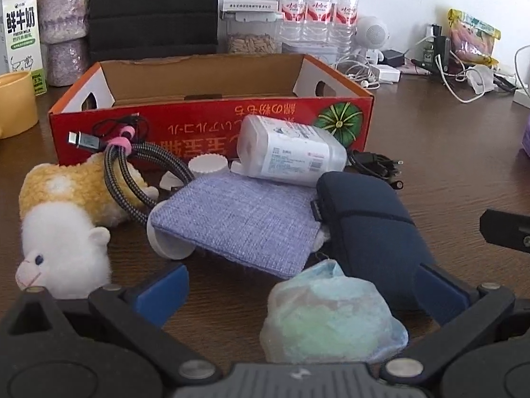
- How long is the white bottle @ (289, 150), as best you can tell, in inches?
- ~3.8 in
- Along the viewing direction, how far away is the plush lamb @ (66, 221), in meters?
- ~0.179 m
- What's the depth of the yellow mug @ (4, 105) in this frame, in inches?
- ~13.6 in
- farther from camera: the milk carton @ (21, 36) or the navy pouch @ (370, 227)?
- The milk carton
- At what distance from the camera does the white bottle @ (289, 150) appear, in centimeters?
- ~28.5 cm
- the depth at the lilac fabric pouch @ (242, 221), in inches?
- ~8.5 in
